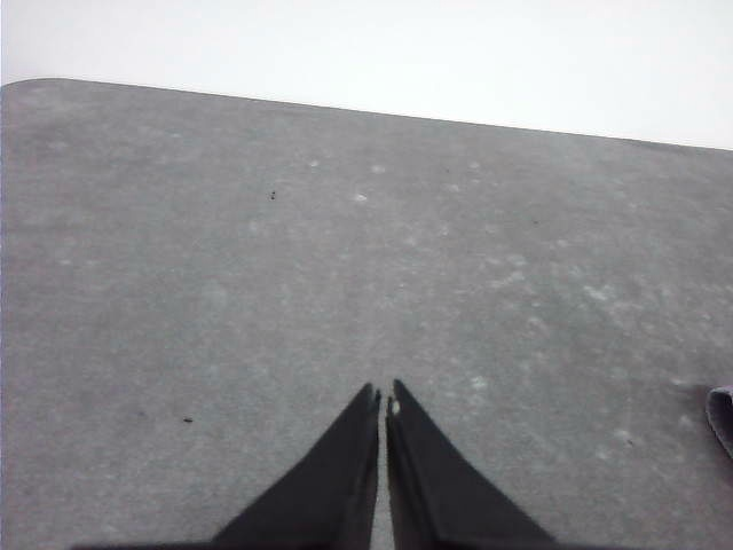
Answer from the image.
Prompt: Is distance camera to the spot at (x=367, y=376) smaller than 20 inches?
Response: Yes.

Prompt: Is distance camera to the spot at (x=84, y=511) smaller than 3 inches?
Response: No.

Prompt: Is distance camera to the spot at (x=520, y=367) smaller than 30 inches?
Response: Yes.

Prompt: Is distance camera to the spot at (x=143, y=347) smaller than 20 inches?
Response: Yes.

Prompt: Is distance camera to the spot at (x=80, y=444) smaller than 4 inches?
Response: No.

